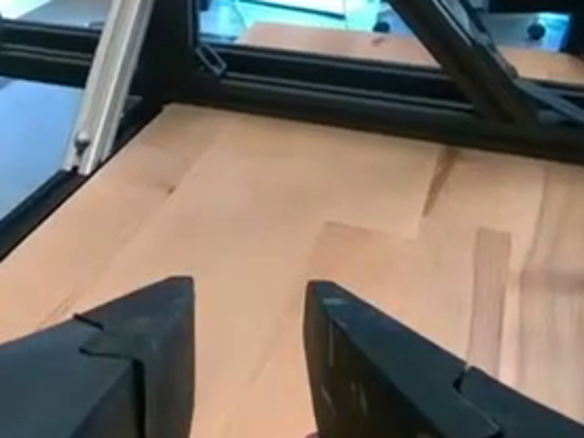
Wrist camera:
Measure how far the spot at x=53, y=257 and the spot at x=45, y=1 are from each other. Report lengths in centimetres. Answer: 334.1 cm
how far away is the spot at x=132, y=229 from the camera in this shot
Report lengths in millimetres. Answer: 343 mm
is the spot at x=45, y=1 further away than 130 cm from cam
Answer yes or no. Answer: Yes
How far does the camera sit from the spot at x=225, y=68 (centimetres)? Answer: 47.6 cm
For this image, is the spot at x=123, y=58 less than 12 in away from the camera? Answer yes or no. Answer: No
